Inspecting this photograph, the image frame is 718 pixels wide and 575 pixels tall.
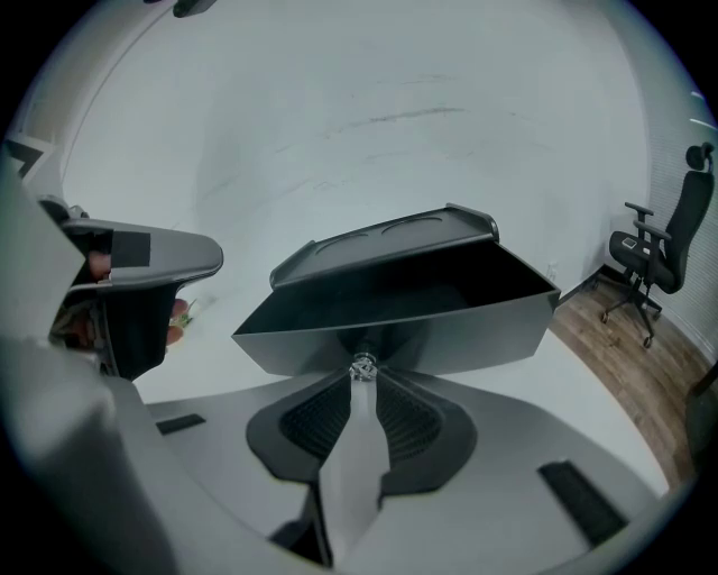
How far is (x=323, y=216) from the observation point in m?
0.443

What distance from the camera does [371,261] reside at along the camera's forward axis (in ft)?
0.522

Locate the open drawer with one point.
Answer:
(392, 326)

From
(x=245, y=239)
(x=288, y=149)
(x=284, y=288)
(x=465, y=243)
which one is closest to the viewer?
(x=465, y=243)

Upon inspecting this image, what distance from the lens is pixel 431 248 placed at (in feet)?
0.477

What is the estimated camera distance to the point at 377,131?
13.70 inches

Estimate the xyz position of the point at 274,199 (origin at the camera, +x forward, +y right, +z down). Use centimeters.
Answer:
(40.9, -23.5, -23.4)

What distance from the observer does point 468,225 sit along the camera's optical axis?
153 mm

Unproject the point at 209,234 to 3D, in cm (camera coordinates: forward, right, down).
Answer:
(42.7, -48.2, -16.2)

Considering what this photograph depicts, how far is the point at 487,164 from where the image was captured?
38.4 cm

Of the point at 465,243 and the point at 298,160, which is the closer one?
the point at 465,243

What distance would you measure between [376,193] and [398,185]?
66 mm

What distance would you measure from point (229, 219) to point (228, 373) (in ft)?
1.520

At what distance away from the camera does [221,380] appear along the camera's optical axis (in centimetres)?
39.9

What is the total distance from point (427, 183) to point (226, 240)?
2.062 ft

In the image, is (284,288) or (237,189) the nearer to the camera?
(284,288)

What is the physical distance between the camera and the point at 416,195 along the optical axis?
0.431 m

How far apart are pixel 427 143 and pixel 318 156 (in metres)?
0.296
